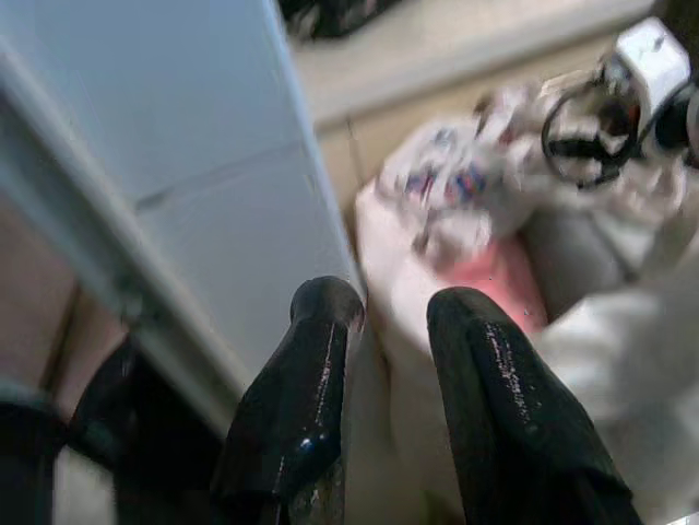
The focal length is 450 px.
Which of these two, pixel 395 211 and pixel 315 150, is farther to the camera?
pixel 395 211

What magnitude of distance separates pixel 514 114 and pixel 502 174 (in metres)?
0.09

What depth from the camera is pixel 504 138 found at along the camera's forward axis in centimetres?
53.1

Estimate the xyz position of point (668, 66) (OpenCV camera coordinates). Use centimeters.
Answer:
(23.4, -14.5, 32.9)

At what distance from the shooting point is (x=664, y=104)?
340 millimetres

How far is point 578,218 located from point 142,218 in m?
0.42

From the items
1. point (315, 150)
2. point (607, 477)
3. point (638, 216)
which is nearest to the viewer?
point (607, 477)

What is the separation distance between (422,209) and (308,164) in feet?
0.79

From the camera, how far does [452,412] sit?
0.258 feet

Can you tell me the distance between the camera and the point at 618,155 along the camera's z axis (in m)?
0.39

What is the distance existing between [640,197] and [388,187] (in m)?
0.26

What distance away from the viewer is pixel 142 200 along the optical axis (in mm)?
269

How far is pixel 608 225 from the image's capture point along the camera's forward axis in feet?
1.48

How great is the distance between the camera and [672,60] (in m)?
0.33

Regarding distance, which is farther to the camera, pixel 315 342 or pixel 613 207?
pixel 613 207

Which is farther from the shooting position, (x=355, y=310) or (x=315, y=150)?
(x=315, y=150)

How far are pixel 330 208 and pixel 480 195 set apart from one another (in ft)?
0.84

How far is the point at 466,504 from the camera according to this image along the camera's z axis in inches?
2.75

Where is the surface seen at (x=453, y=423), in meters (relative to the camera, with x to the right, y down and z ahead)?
(0.017, 0.028, 0.077)

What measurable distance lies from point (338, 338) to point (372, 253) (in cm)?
36.8

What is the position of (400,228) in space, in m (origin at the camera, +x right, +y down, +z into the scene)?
(0.051, -0.036, 0.486)

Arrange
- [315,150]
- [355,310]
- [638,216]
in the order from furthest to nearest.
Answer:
[638,216], [315,150], [355,310]

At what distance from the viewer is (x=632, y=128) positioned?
0.37 m
